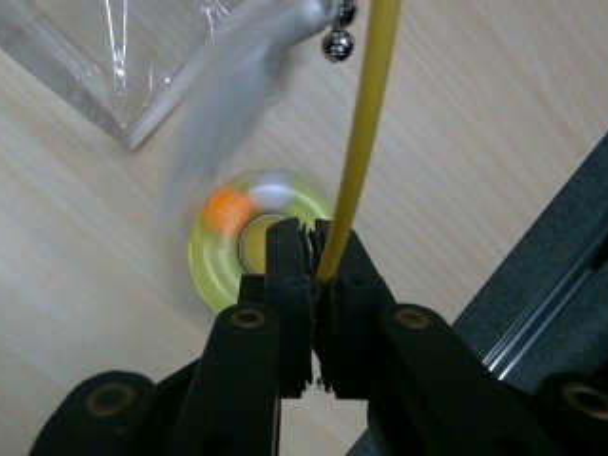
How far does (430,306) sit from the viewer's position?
11.95 inches

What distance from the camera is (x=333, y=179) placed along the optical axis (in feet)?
0.91

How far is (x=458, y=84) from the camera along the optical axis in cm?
30.1

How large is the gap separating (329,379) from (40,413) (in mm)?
234

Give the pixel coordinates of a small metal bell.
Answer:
[337,44]

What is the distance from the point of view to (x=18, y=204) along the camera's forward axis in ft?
0.73

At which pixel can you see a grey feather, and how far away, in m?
(236,76), 0.255 m

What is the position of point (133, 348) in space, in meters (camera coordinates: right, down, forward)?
(-0.104, 0.074, 0.246)

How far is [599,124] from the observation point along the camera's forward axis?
1.109 ft

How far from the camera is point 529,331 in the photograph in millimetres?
1133

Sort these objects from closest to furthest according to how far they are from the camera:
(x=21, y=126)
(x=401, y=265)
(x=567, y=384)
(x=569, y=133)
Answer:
(x=567, y=384) → (x=21, y=126) → (x=401, y=265) → (x=569, y=133)

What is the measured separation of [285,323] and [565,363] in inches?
52.54

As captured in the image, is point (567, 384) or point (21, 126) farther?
point (21, 126)

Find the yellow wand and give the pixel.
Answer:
[363,133]

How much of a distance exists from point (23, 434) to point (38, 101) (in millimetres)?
196

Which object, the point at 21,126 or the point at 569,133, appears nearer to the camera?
the point at 21,126

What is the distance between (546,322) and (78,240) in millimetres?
1218

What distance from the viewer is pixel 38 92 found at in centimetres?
22.4

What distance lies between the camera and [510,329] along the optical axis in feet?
3.67

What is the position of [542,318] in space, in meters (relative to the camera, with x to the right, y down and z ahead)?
(0.628, 0.239, 1.141)
